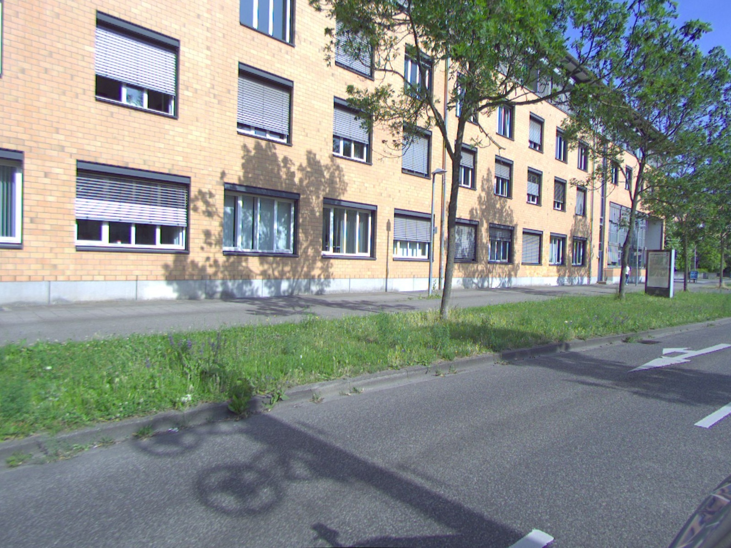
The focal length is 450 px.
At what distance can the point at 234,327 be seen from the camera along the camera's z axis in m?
7.61

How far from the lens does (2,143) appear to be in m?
9.63

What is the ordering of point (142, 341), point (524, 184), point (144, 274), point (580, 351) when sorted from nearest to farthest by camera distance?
point (142, 341) < point (580, 351) < point (144, 274) < point (524, 184)

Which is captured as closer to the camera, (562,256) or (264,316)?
(264,316)

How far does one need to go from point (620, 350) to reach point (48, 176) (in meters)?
12.6

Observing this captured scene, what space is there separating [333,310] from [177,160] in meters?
5.85

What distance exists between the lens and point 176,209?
12.5 meters

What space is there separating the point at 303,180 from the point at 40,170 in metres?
7.36

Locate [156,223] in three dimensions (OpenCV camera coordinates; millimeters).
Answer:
(-5648, -1321, 12210)

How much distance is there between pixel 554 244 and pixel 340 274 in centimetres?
1938

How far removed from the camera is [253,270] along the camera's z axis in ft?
46.1

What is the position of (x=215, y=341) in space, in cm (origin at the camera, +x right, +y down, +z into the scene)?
(-220, 95, 663)

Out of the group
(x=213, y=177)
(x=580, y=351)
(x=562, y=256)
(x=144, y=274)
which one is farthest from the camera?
(x=562, y=256)

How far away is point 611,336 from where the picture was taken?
9888 millimetres

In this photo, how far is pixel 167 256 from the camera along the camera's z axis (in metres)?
12.1

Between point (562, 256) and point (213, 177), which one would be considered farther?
point (562, 256)

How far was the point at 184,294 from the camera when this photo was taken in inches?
495

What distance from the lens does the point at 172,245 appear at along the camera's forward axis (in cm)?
1260

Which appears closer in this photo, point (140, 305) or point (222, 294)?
point (140, 305)

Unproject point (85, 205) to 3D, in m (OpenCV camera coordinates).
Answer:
(-6.81, -1.61, 10.94)

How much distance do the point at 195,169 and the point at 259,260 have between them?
3193 millimetres

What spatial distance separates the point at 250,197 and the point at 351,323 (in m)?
7.27

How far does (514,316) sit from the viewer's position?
1155 centimetres
